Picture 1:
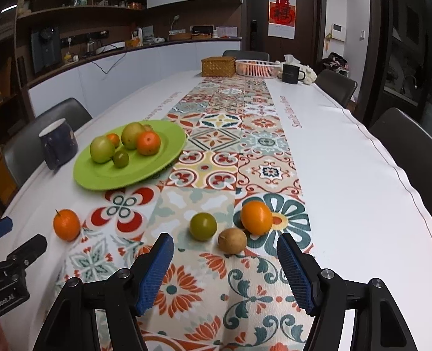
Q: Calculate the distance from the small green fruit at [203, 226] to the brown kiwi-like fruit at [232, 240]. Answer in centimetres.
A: Approximately 3.3 cm.
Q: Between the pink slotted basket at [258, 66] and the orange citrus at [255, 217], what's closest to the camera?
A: The orange citrus.
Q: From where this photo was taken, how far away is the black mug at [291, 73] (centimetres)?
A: Approximately 77.7 cm.
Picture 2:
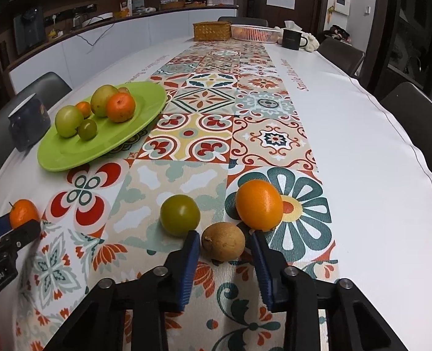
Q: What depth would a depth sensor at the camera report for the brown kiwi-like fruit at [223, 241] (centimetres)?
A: Approximately 10.6 cm.
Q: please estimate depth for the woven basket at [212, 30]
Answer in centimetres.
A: Approximately 68.3 cm.
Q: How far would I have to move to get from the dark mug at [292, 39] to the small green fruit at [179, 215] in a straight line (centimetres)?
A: Approximately 89.1 cm.
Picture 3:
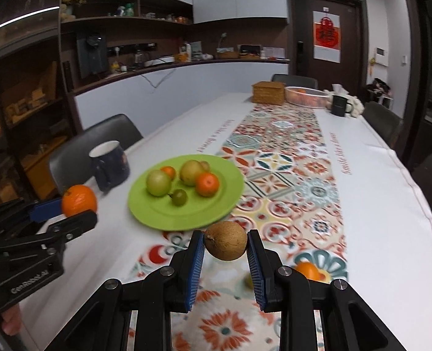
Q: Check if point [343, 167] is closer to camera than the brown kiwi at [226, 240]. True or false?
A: False.
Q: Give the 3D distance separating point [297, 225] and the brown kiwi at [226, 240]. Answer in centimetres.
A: Approximately 20.7 cm.
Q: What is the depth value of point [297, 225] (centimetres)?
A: Approximately 26.8 cm.
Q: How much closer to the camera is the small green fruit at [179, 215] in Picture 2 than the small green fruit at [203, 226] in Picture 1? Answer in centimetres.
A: 6.1 cm.
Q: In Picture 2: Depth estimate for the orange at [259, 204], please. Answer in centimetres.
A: Approximately 11.9 cm.
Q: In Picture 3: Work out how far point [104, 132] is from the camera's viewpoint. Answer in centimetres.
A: Approximately 54.6 cm.
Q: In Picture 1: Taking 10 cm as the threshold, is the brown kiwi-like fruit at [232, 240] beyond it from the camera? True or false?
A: True.
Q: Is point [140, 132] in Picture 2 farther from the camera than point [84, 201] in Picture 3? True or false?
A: True.
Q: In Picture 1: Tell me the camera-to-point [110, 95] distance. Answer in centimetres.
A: Approximately 116.1 cm.
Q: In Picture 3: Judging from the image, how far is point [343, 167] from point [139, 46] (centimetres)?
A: Approximately 189.4 cm.
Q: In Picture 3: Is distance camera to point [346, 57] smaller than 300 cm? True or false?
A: True.
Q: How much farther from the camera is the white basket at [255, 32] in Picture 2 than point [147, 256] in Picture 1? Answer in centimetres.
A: 59.3 cm.
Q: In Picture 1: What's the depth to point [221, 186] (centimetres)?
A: Approximately 25.6 cm.
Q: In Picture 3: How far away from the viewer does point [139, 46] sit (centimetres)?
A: Approximately 139.0 cm.
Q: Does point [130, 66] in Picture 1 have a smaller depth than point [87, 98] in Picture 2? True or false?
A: False.
